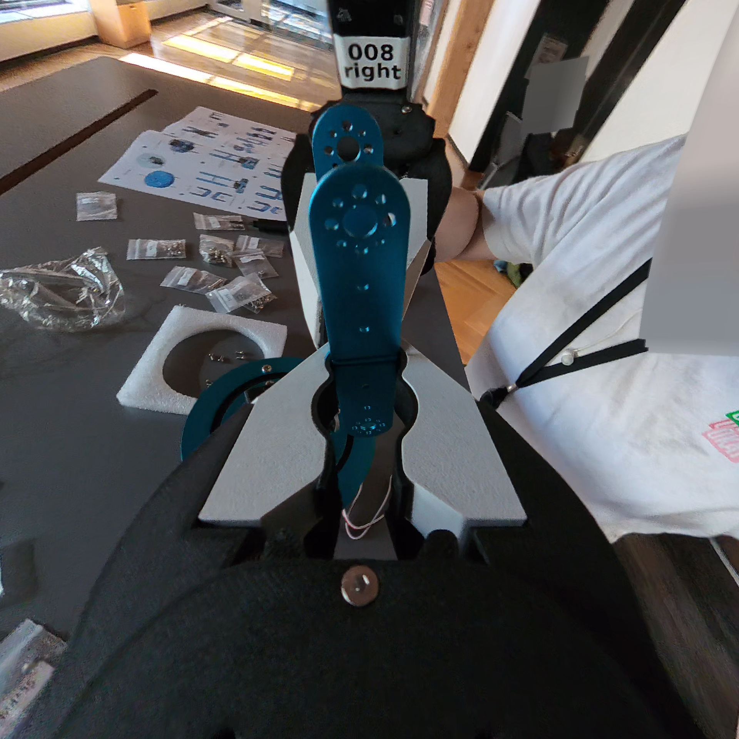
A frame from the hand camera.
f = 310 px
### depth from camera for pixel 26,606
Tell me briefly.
Estimated at 17.9 centimetres.

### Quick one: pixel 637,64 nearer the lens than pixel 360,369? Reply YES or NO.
NO

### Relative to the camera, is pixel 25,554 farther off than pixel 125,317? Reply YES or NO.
NO

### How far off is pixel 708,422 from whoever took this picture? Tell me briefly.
Somewhere near 24.1 centimetres.

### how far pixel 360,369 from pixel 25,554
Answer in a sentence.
I get 25.0 centimetres.

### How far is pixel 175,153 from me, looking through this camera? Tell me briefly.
Looks like 52.2 centimetres.

